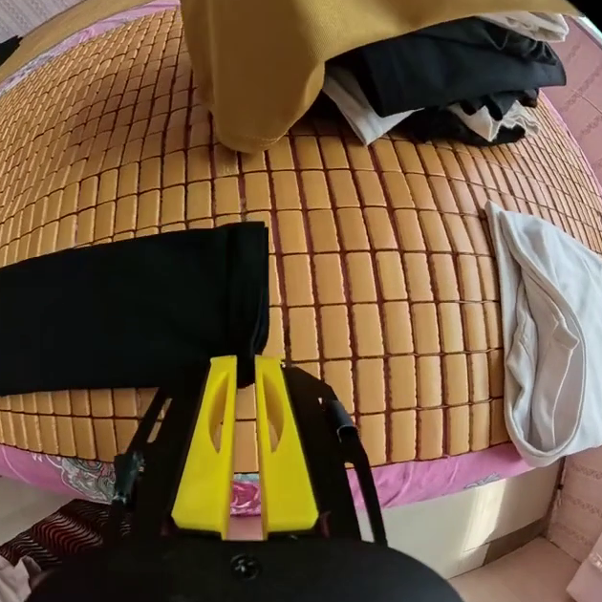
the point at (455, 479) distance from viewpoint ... 7.3 inches
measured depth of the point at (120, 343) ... 7.0 inches
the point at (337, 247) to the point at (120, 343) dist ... 7.5 inches
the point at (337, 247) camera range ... 8.5 inches
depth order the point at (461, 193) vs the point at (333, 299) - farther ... The point at (461, 193)
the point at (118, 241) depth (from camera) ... 7.9 inches
